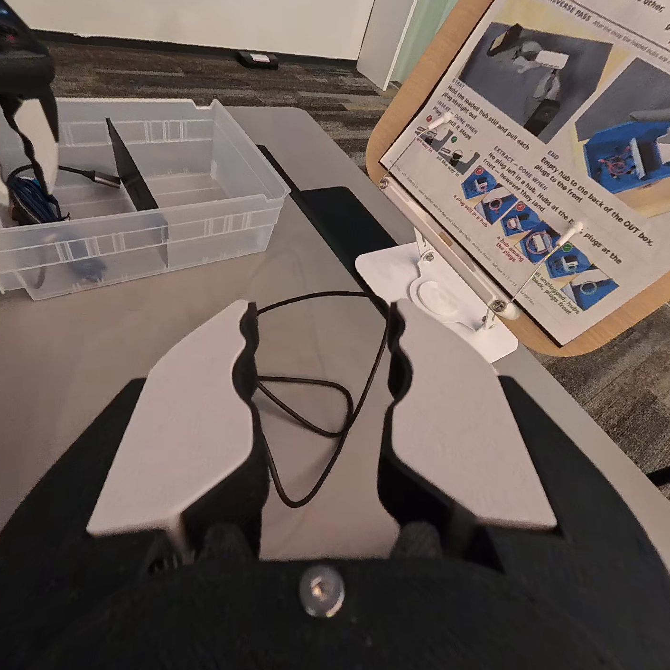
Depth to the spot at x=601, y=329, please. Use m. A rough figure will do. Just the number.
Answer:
0.32
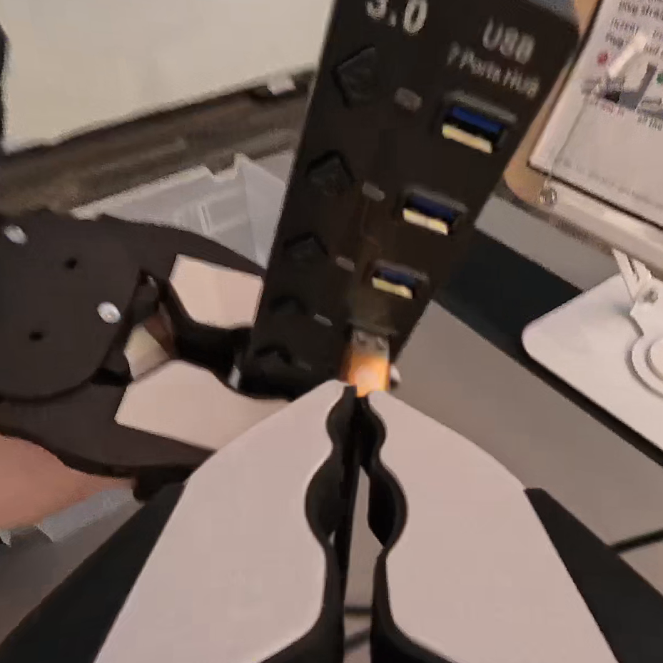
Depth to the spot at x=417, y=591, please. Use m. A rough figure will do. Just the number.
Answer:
0.07
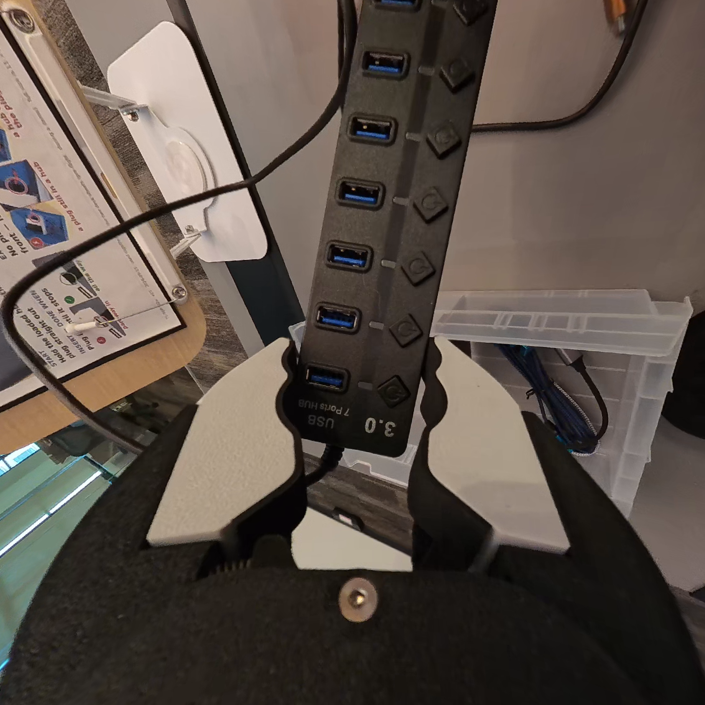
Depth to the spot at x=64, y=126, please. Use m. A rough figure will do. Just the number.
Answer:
0.26
